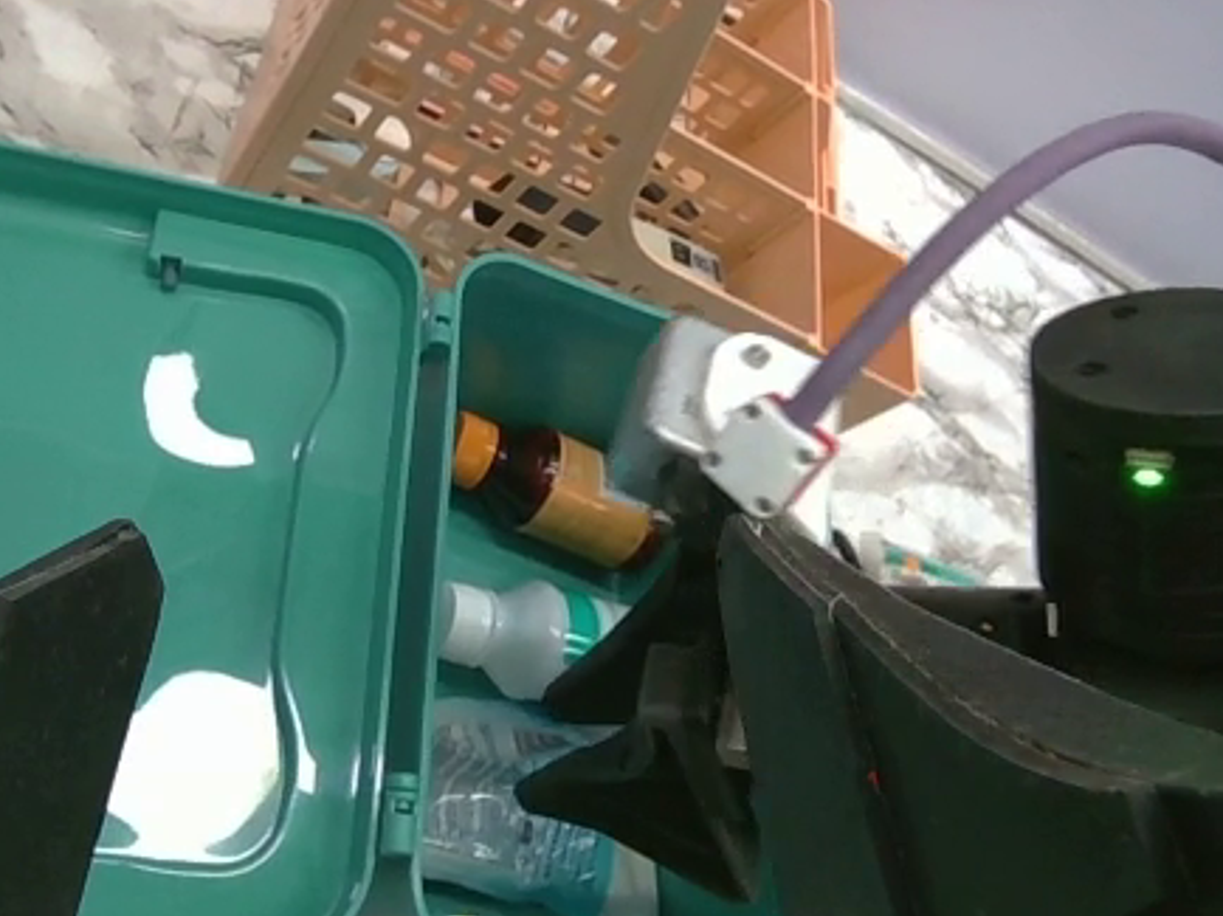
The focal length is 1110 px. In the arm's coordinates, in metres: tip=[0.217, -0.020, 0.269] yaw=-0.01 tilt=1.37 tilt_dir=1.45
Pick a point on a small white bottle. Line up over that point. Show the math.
Small white bottle: pixel (531, 629)
Where the gripper would land: (76, 786)
Offset right in the image ≈ 0.146 m
Offset up in the image ≈ 0.059 m
Image right, in the arm's axes = (cos(yaw), sin(yaw)) = (cos(-0.01), sin(-0.01)) = (1.000, -0.010)
Image up, in the arm's axes = (-sin(yaw), cos(yaw)) = (0.010, 1.000)
Move = offset right * image right + offset up * image up = 0.146 * (1.000, -0.010) + 0.059 * (0.010, 1.000) = (0.147, 0.058) m
New position = tip + move = (0.217, -0.020) + (0.147, 0.058) = (0.364, 0.038) m
Length of the move = sqrt(0.147^2 + 0.058^2) = 0.158 m
Lined up already (within 0.02 m)? 0.158 >= 0.02, so no
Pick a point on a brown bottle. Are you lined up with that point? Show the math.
Brown bottle: pixel (539, 480)
Where the gripper would land: (76, 786)
Offset right in the image ≈ 0.152 m
Offset up in the image ≈ 0.121 m
Image right, in the arm's axes = (cos(yaw), sin(yaw)) = (cos(-0.01), sin(-0.01)) = (1.000, -0.010)
Image up, in the arm's axes = (-sin(yaw), cos(yaw)) = (0.010, 1.000)
Move = offset right * image right + offset up * image up = 0.152 * (1.000, -0.010) + 0.121 * (0.010, 1.000) = (0.153, 0.119) m
New position = tip + move = (0.217, -0.020) + (0.153, 0.119) = (0.370, 0.099) m
Length of the move = sqrt(0.153^2 + 0.119^2) = 0.194 m
Lined up (within 0.02 m)? 0.194 >= 0.02, so no
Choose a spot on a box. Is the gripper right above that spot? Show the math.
Box: pixel (80, 345)
Where the gripper would land: (76, 786)
Offset right in the image ≈ -0.030 m
Offset up in the image ≈ 0.117 m
Image right, in the arm's axes = (cos(yaw), sin(yaw)) = (cos(-0.01), sin(-0.01)) = (1.000, -0.010)
Image up, in the arm's axes = (-sin(yaw), cos(yaw)) = (0.010, 1.000)
Move = offset right * image right + offset up * image up = -0.030 * (1.000, -0.010) + 0.117 * (0.010, 1.000) = (-0.029, 0.117) m
New position = tip + move = (0.217, -0.020) + (-0.029, 0.117) = (0.188, 0.097) m
Length of the move = sqrt((-0.029)^2 + 0.117^2) = 0.121 m
Lined up (within 0.02 m)? 0.121 >= 0.02, so no
